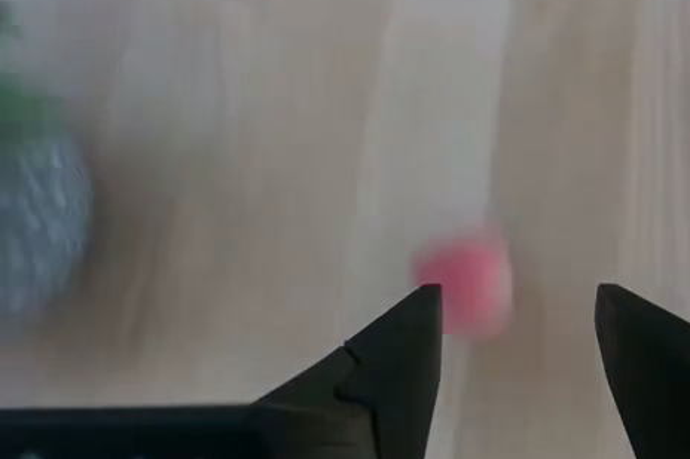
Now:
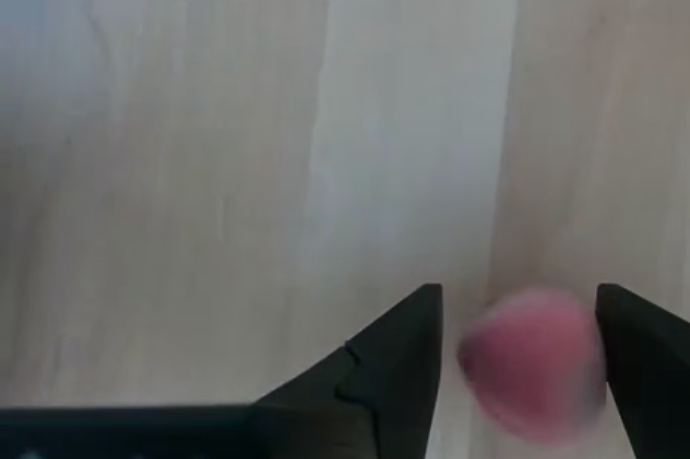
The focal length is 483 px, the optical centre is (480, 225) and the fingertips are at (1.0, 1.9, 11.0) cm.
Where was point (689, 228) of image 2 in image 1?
[623, 227]
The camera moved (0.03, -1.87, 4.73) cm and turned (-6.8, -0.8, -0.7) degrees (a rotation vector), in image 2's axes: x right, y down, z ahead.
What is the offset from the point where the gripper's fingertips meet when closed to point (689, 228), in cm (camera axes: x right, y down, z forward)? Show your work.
Match in image 1: (623, 227)
Lens distortion: small
Corrected for the turn = (623, 227) rotated by (6.8, 0.8, 0.7) degrees = (632, 171)
Parallax in x = 632 - 689 = -57 px
Pixels from centre = 632 - 480 = 152 px
Depth = (focal length * move right - pixels from centre * move ahead) / parallax = (483 * 0.03 - 152 * 4.73) / (-57) = (14.49 - 718.96) / (-57) = -704.47 / (-57) = 12.4 cm
Right of the camera = (x - centre x) * depth / focal length = (689 - 480) * 12.4 / 483 = 5.4 cm
Down from the camera = (y - centre y) * depth / focal length = (228 - 225) * 12.4 / 483 = 0.1 cm
Offset = (right, down, depth) - fingertips = (5.4, 0.1, 12.4) - (1.0, 1.9, 11.0) = (4.4, -1.8, 1.4) cm
Would closing now pinch that exact spot? no
